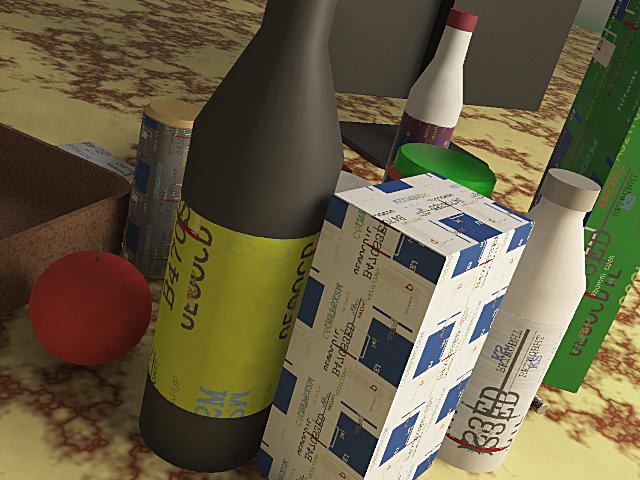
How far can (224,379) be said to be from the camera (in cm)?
36.5

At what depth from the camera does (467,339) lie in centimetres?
37.7

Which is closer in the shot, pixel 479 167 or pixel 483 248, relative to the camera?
pixel 483 248

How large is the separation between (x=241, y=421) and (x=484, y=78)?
2.697ft

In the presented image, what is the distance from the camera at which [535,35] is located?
3.553ft

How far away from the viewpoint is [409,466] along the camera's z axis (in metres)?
0.406

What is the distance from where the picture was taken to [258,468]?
0.404m

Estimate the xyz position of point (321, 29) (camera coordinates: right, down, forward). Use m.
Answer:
(0.001, -0.094, 0.315)

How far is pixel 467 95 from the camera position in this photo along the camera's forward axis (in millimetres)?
1069

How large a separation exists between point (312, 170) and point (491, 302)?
5.08 inches

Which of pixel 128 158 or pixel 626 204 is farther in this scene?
pixel 128 158

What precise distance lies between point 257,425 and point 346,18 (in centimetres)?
62.7

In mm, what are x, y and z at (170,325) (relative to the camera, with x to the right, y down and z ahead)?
(-78, 44, 366)

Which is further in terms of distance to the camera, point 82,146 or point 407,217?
point 82,146

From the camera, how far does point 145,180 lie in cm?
52.2

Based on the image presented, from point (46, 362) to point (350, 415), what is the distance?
0.679ft

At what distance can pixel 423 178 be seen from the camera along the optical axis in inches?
15.27
